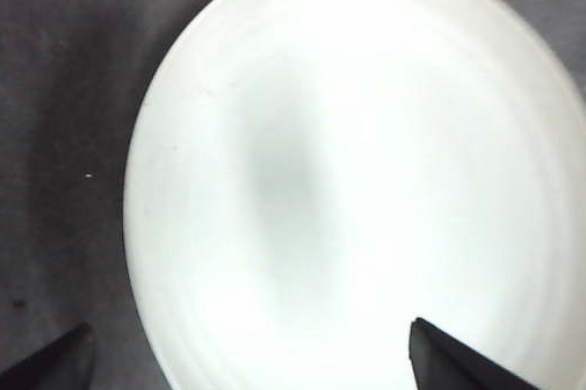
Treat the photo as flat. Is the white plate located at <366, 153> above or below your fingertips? above
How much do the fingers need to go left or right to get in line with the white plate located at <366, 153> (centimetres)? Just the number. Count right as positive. 4.5
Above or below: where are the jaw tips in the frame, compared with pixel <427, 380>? above
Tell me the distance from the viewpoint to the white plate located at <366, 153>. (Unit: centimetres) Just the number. 21.9
